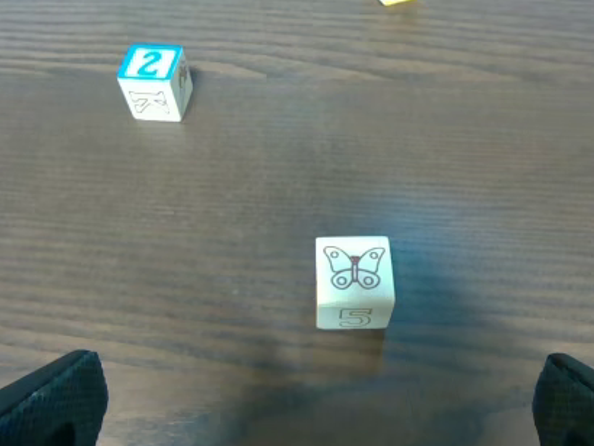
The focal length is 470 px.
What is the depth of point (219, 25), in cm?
32.7
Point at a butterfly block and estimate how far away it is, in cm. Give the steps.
Position in the image: (352, 258)
Edges: (354, 238), (356, 328)
Apparent size = √((356 − 354)² + (328 − 238)²) = 90 px
Real size ≈ 3.7 cm
Depth = focal length × real size / apparent size = 470 × 3.7 / 90 = 19.3 cm
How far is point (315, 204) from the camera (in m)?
0.24
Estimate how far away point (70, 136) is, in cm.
26.8
